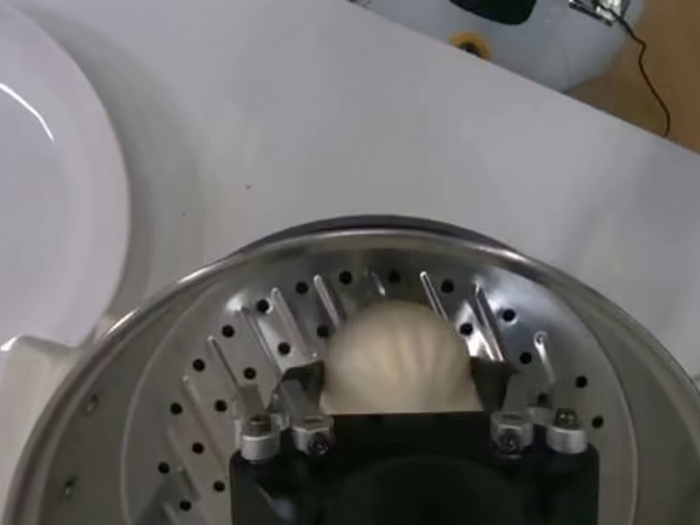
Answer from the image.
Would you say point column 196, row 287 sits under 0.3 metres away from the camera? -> Yes.
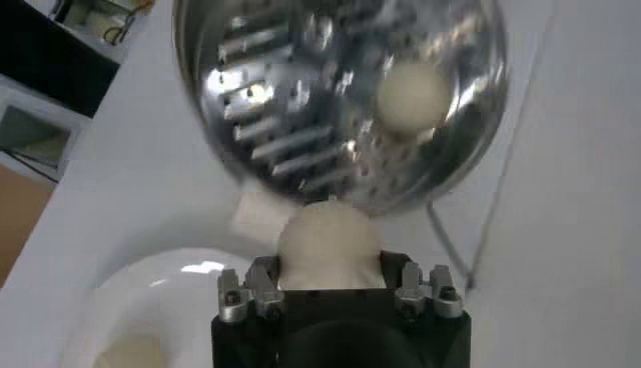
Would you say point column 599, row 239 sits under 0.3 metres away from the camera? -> No.
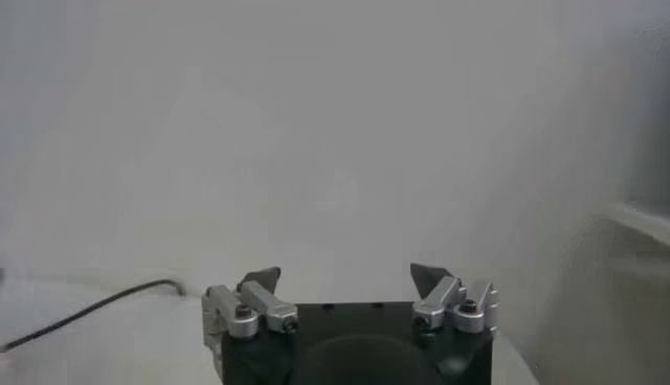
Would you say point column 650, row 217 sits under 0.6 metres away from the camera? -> Yes.
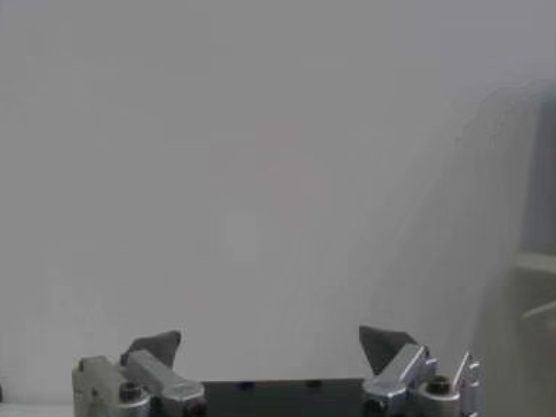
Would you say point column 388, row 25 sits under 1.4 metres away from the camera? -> Yes.
